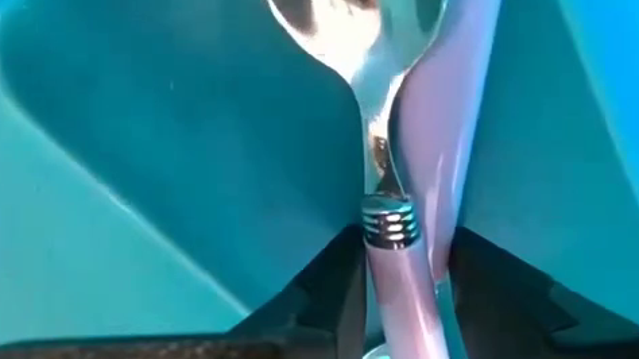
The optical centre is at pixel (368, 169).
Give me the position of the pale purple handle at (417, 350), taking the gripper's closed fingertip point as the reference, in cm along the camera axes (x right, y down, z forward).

(-0.1, 2.5, -0.5)

